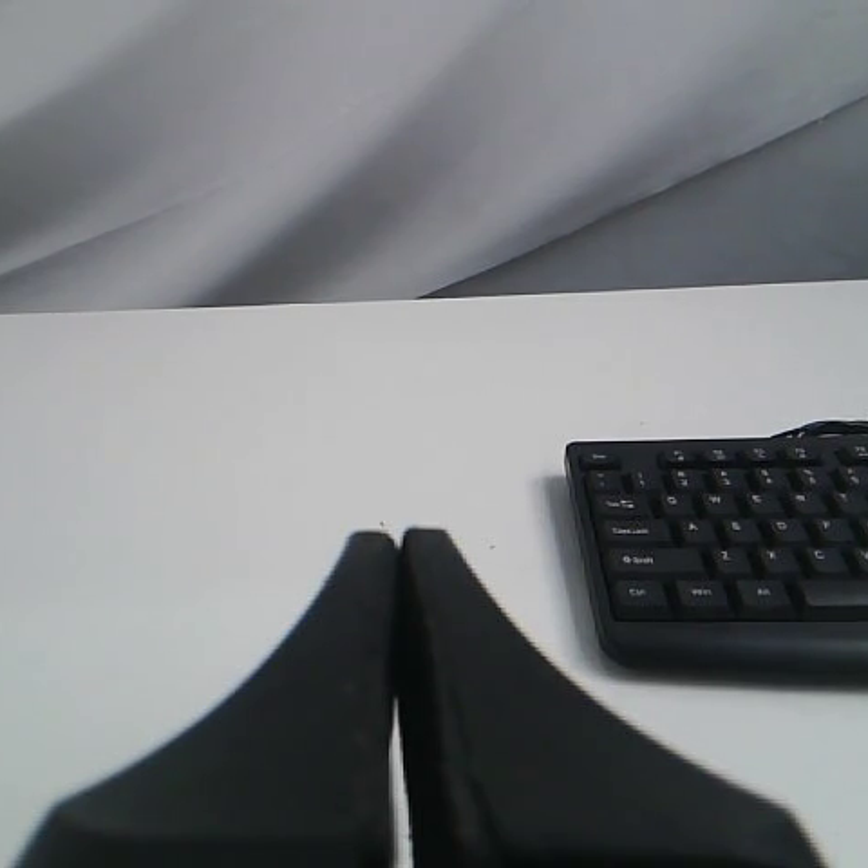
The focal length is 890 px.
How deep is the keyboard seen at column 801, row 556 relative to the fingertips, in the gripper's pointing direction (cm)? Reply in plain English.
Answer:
Depth-wise, along the approach, the keyboard seen at column 801, row 556 lies in front of the fingers by 22.7 centimeters.
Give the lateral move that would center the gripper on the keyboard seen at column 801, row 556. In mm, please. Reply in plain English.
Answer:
The lateral move that lines the hand up with the keyboard seen at column 801, row 556 is 170 millimeters right.
